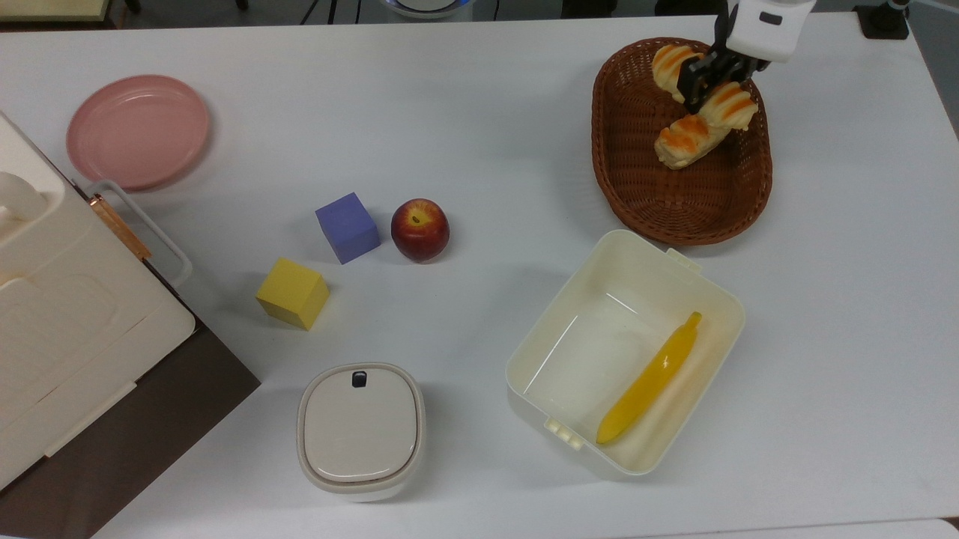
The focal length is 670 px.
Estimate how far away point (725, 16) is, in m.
0.72
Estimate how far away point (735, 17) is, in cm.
66.9
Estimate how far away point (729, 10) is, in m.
0.71
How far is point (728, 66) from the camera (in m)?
0.77
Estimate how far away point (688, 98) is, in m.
0.80
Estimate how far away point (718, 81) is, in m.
0.79
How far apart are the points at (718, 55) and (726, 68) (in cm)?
2.7
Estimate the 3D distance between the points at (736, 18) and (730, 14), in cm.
5.9
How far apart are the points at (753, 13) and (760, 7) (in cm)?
0.9
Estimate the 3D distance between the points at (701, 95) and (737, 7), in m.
0.15
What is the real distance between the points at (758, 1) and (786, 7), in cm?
2.7
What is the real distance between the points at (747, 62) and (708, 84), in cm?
4.9
